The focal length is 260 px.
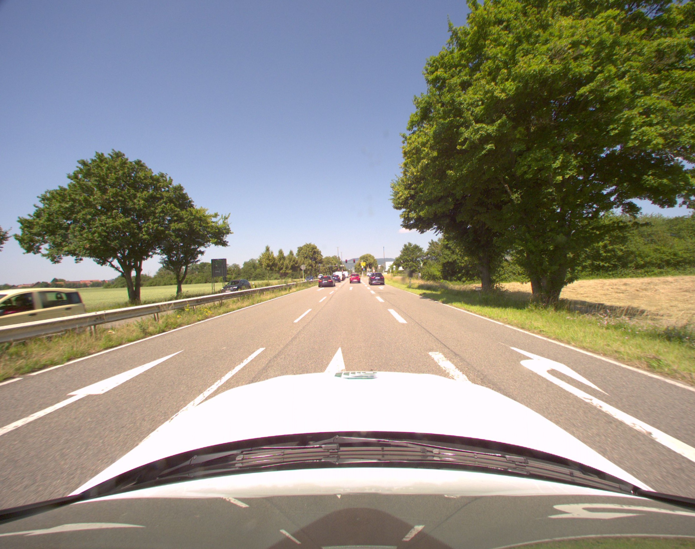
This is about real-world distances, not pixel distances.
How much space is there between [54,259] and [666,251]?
72.1 meters

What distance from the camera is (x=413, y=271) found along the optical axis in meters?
65.2

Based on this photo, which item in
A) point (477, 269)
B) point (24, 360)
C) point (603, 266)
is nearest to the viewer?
point (24, 360)

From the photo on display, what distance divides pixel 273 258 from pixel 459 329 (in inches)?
2391

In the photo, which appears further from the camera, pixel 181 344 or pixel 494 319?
pixel 494 319

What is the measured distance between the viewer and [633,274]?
1553 inches

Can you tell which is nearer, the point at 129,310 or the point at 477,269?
the point at 129,310

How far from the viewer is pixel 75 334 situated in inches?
258

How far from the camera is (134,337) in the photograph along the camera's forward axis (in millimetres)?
6432

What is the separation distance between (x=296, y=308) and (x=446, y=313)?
632cm

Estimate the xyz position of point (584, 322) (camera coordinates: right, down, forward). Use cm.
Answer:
(667, 140, 749)

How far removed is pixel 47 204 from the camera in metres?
19.5

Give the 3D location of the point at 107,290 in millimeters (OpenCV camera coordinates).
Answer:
(-8567, 591, 9080)

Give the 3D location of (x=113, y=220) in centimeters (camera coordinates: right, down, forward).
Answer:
(-1844, -402, 2007)

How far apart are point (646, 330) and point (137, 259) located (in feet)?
102

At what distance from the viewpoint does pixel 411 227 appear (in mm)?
19427

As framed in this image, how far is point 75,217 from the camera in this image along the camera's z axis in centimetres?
1961

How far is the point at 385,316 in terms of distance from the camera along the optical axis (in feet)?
29.8

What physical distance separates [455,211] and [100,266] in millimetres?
29215

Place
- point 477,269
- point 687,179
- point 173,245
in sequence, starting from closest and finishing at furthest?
point 687,179, point 477,269, point 173,245

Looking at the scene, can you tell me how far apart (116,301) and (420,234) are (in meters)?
18.4

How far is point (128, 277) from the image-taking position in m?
24.1
